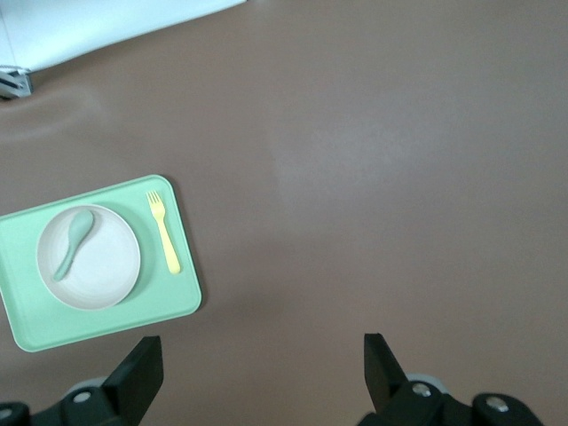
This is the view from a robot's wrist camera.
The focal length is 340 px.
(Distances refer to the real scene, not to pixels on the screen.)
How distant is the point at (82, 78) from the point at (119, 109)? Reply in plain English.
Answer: Roughly 92 mm in a straight line.
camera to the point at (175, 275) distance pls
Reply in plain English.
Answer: That's 641 mm.
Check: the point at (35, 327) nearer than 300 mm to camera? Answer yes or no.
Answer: No
